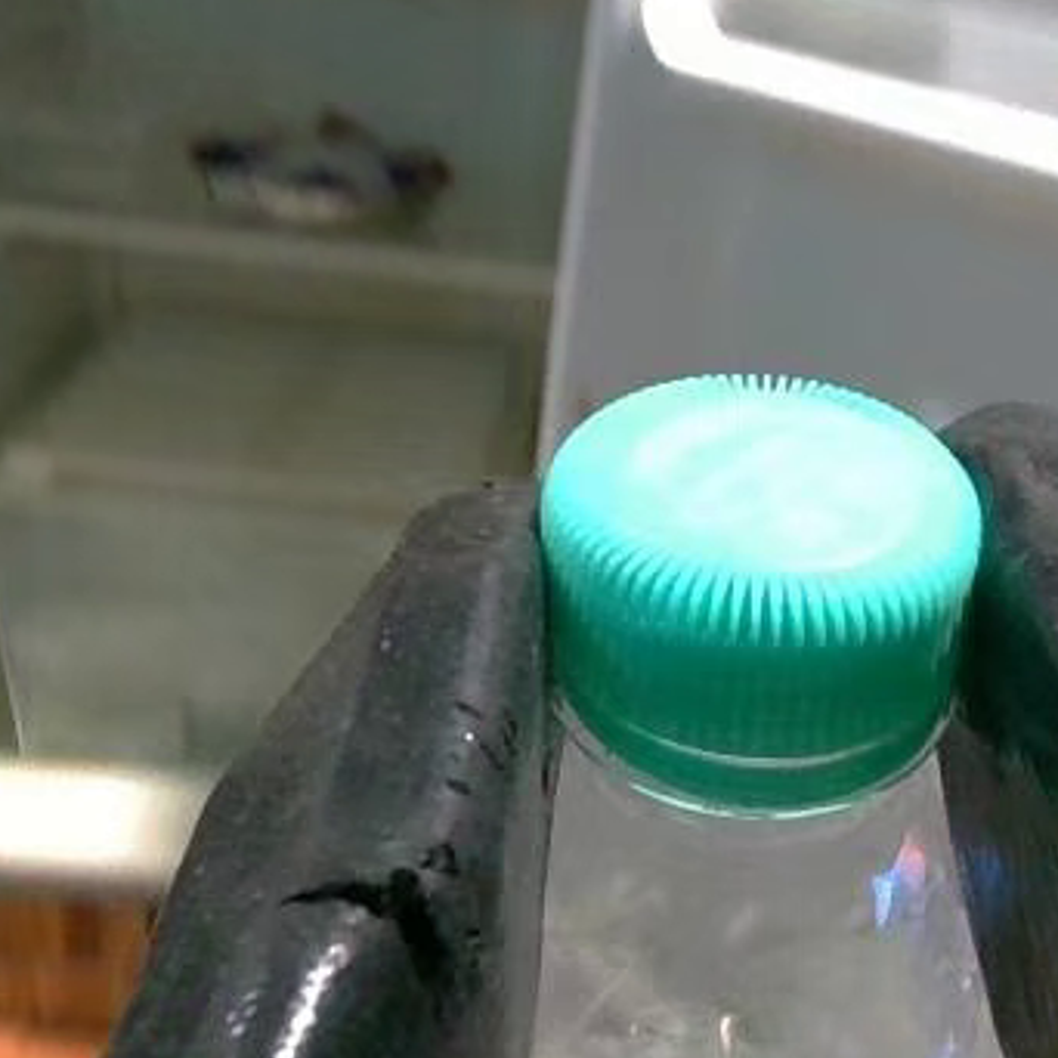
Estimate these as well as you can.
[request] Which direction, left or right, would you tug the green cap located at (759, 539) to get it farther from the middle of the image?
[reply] right
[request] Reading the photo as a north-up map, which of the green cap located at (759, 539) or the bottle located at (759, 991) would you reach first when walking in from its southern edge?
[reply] the bottle
